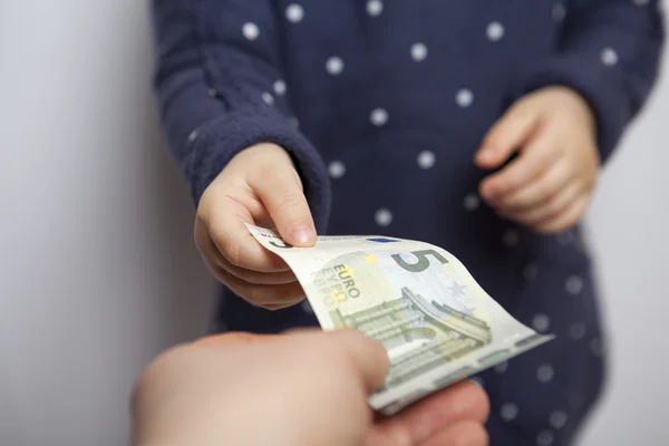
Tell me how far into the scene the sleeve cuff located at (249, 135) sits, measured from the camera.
33.3 centimeters, roughly.

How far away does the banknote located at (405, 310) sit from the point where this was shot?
It's about 30.2 centimeters away.

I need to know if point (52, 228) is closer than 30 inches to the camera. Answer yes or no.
yes

